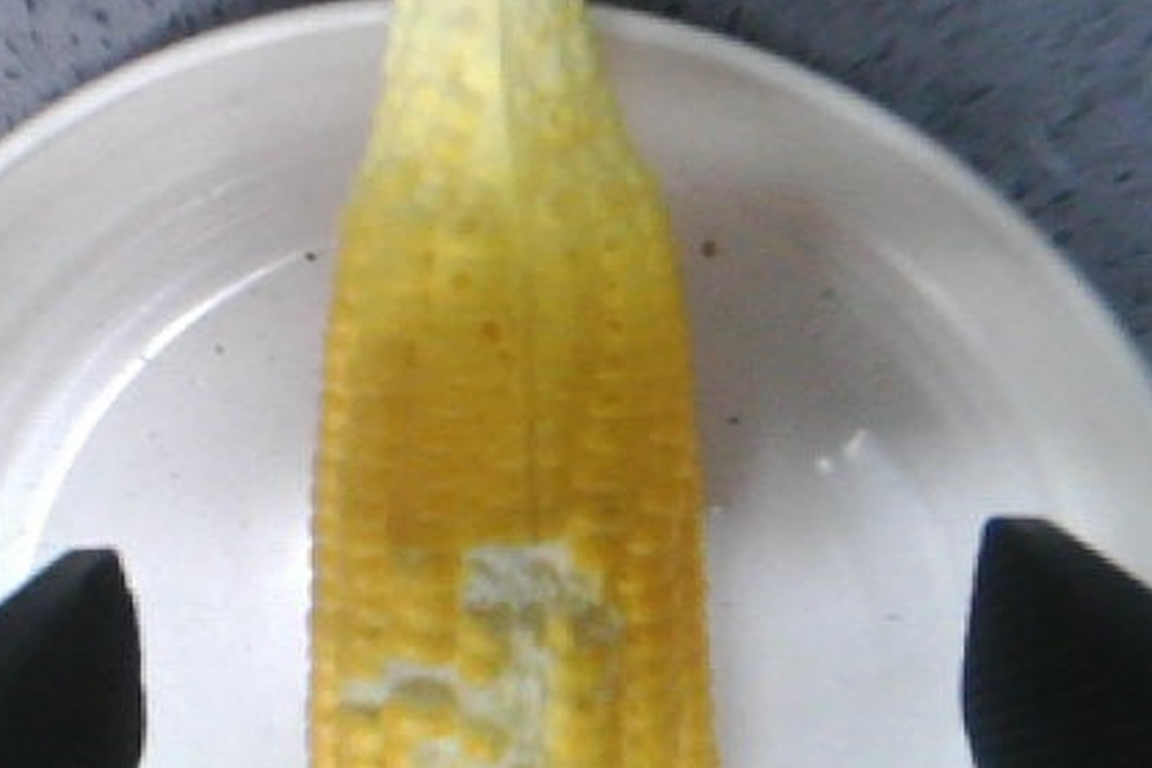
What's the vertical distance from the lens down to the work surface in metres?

0.193 m

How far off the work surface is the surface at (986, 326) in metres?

0.020 m

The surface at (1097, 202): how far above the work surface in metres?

0.000 m

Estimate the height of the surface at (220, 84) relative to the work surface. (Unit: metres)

0.023 m

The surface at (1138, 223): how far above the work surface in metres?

0.000 m

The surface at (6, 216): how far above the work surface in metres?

0.022 m

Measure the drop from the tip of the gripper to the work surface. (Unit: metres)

0.079 m

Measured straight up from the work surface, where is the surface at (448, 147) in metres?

0.049 m

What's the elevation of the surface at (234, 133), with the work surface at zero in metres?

0.018 m

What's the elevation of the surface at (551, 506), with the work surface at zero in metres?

0.054 m

